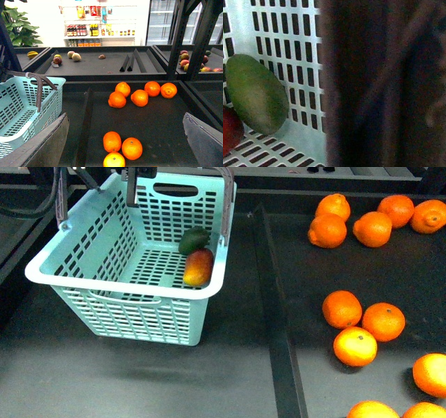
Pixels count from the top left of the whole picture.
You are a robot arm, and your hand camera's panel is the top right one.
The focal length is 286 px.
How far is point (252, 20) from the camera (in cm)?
30.8
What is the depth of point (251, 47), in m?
0.32
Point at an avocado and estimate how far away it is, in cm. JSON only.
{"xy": [255, 93], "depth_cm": 29.5}
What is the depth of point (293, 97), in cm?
31.3
